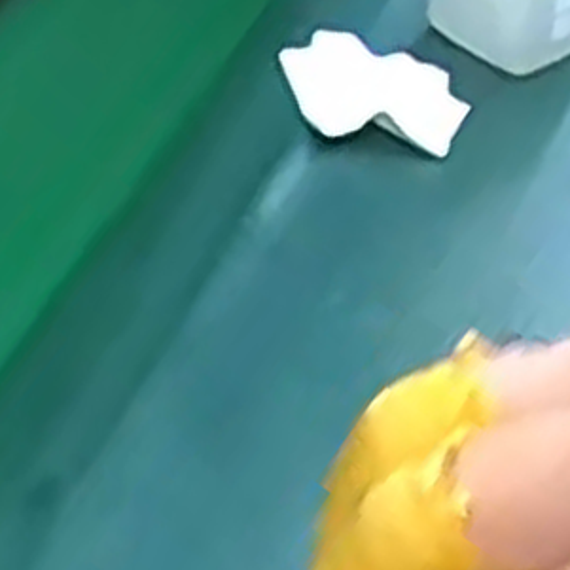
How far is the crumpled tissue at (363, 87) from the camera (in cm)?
53.6
